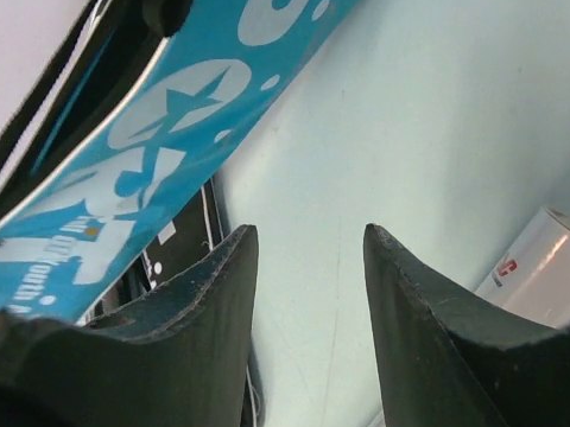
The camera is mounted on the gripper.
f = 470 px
To reach the white tube at pixel (558, 261) in this image, which way should the blue cover at pixel (238, 46) go vertically? down
Going by the image alone, is the white tube at pixel (558, 261) on the right or the left of the blue cover at pixel (238, 46)? right
Will moving the gripper forward by 0.09 metres overshoot the blue cover at pixel (238, 46) at the fingertips? (yes/no) no
Looking at this image, if the gripper moves 0.01 metres forward, will the fingertips travel beyond the white tube at pixel (558, 261)? (yes/no) no
